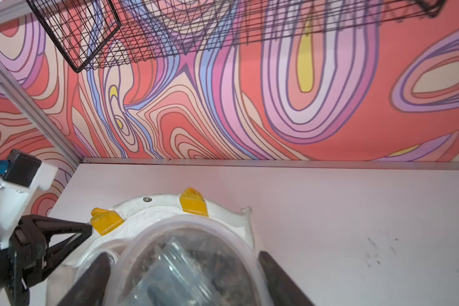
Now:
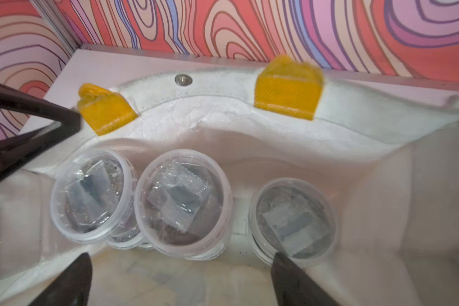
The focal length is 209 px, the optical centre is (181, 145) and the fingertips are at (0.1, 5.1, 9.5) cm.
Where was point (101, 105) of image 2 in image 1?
[104, 219]
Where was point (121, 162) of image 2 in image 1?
[113, 255]
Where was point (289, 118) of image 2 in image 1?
[199, 215]
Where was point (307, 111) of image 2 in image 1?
[205, 213]
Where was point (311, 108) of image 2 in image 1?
[206, 211]
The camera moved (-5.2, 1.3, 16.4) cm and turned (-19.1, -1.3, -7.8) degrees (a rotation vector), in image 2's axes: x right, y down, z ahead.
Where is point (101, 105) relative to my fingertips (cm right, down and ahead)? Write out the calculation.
Same point in image 1: (104, 219)
Lens distortion: small, but non-square pixels can throw off triangulation
Estimated depth ≈ 17.9 cm
Right of the camera ≈ -6.8 cm
Down from the camera ≈ -3.2 cm
Offset = (right, down, depth) - fingertips = (-6.8, -3.2, 17.9) - (0.1, 5.1, 9.5) = (-6.9, -8.3, 8.4) cm
Would the fingertips close on that exact spot? no
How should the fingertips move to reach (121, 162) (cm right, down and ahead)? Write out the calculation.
Same point in image 1: (113, 255)
Lens distortion: small
Without the rotation = (113, 255) rotated by (19.1, 1.3, 7.8) degrees = (116, 168)
Disparity in y = 168 - 162 = 6 px, too small to triangulate
Estimated depth ≈ 16.6 cm
Right of the camera ≈ -4.8 cm
Down from the camera ≈ 1.2 cm
Offset = (right, down, depth) - fingertips = (-4.8, 1.2, 16.6) - (0.1, 5.1, 9.5) = (-4.9, -3.9, 7.1) cm
Would the fingertips close on that exact spot? no
